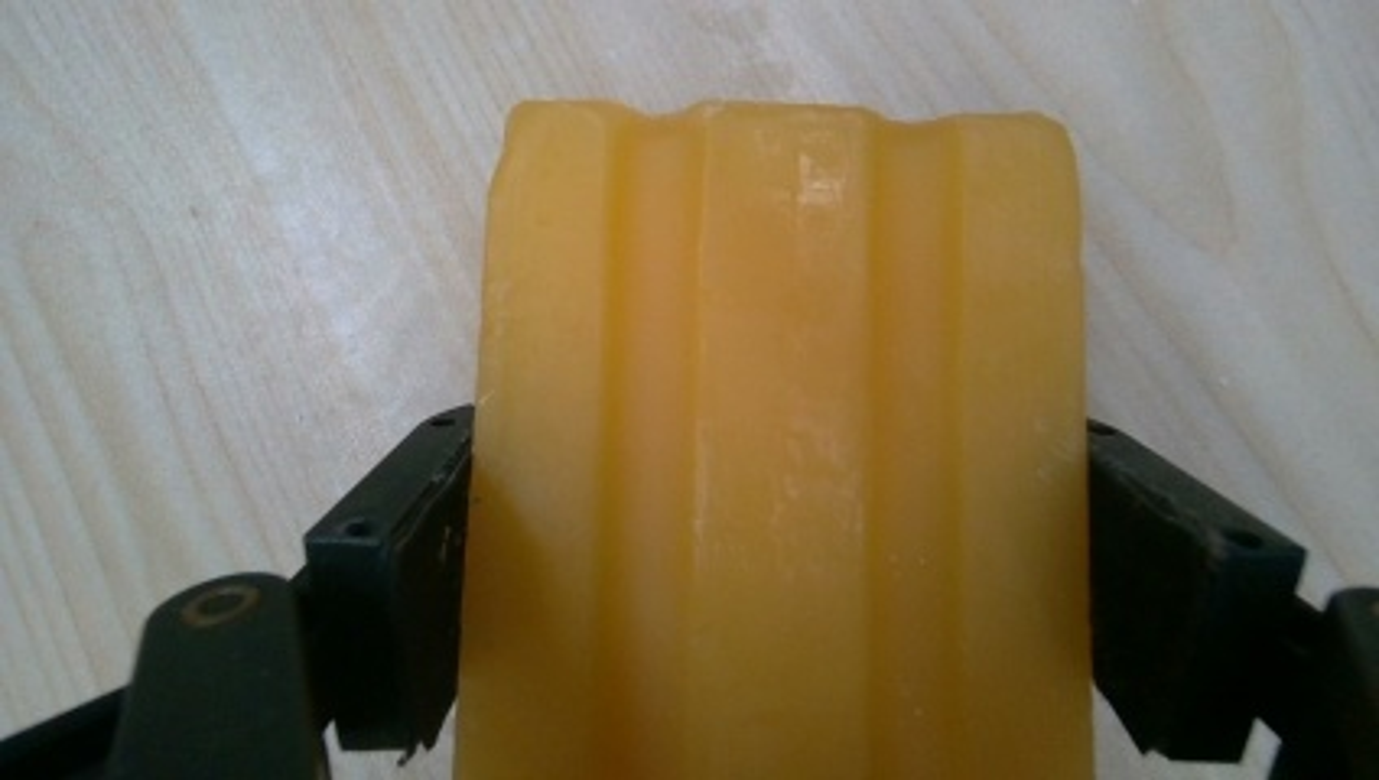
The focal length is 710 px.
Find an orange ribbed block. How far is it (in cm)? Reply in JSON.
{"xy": [778, 576], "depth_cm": 7.5}
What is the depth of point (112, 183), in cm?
11.4
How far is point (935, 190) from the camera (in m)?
0.080
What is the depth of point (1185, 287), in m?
0.114
